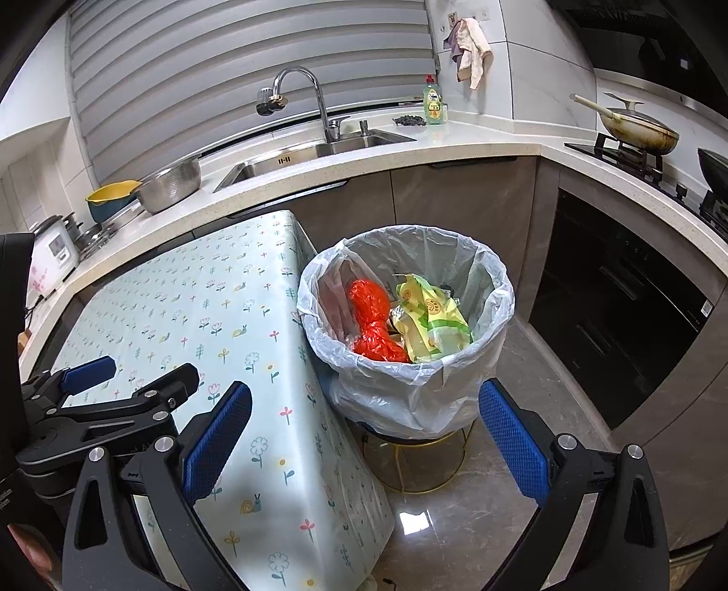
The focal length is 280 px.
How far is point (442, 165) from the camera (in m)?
0.640
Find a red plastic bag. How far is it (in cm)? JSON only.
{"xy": [371, 313], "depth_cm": 38.7}
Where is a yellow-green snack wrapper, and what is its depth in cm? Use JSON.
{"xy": [432, 318], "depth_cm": 30.1}
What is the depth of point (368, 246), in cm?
41.4
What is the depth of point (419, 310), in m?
0.386
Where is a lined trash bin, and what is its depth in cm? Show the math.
Position in the image: (497, 292)
Edge pixels: (297, 293), (498, 358)
Size in pixels = sqrt((498 - 297)**2 + (358 - 293)**2) = 211 px
True size ~ 23.7 cm
Distance = focal length * true size / size in pixels = 280 * 23.7 / 211 = 31.5 cm
